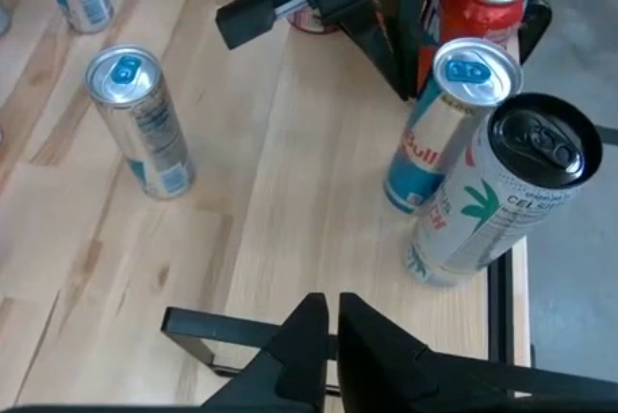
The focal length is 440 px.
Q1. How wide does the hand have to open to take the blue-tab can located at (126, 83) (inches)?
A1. ~1.9 in

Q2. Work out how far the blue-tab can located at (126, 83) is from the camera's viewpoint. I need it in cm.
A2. ~29.6 cm

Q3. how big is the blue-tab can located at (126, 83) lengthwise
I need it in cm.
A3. ~13.3 cm

